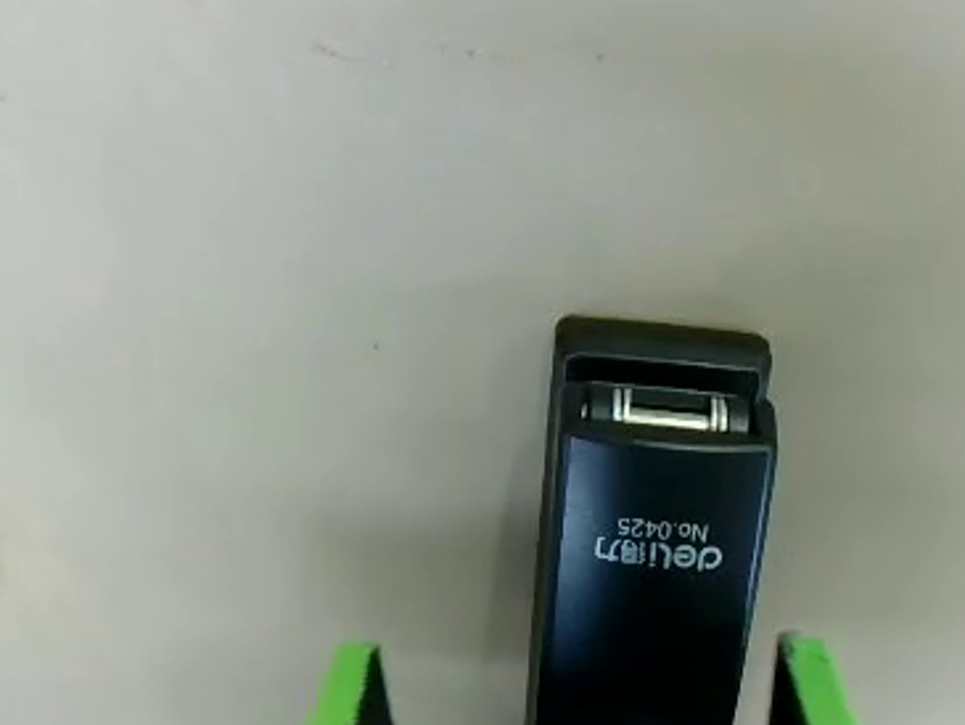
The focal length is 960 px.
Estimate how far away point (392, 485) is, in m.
0.162
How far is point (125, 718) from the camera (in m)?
0.198
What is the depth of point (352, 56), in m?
0.128
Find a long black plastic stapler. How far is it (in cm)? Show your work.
Location: (649, 533)
Edges: (532, 654), (740, 670)
Span in the image = √((740 − 532)² + (670 − 654)²) = 209 px
Actual span ≈ 2.8 cm
Distance = focal length × actual span ÷ span in the image = 960 × 2.8 ÷ 209 = 12.9 cm
